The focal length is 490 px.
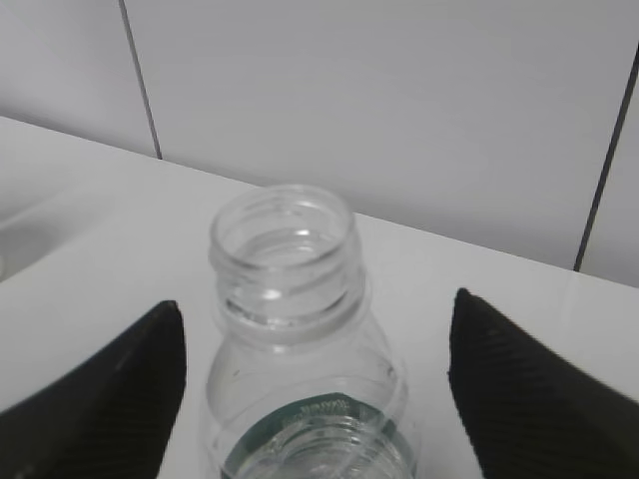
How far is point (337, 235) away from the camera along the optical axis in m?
0.397

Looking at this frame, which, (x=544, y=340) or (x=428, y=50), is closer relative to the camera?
(x=544, y=340)

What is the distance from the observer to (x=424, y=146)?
39.2 centimetres

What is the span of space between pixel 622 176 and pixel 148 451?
338 millimetres

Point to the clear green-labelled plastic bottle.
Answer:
(299,348)

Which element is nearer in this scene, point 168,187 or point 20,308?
point 20,308

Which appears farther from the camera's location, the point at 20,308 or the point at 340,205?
the point at 340,205

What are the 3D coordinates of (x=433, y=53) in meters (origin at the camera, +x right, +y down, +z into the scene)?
(0.079, -0.120, 0.349)

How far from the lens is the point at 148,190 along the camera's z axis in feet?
1.566

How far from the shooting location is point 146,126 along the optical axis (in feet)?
1.807

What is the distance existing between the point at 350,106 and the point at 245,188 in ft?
0.444

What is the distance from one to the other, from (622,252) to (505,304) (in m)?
0.107

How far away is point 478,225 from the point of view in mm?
404

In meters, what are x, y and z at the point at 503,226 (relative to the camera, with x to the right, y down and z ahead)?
(0.145, 0.003, 0.393)

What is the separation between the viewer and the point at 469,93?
352 mm

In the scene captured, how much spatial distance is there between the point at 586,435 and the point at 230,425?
0.220 meters

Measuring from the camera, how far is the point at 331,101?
41.2 centimetres

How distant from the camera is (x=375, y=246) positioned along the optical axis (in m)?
0.382
